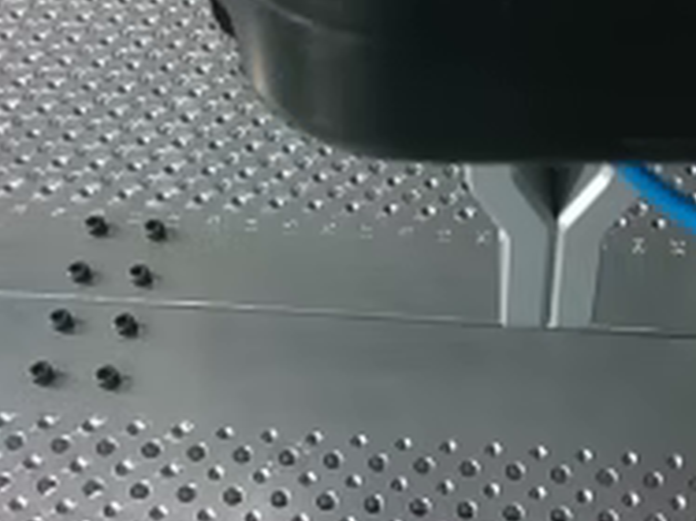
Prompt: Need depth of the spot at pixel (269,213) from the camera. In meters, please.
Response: 0.592 m

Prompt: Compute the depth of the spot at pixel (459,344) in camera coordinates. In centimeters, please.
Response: 53.2 cm

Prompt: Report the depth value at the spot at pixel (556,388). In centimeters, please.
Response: 51.3 cm

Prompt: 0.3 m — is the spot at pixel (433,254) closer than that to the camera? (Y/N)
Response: N

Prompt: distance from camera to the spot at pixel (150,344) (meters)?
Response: 0.544 m

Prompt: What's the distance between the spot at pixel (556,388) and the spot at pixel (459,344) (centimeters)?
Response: 5.1 cm

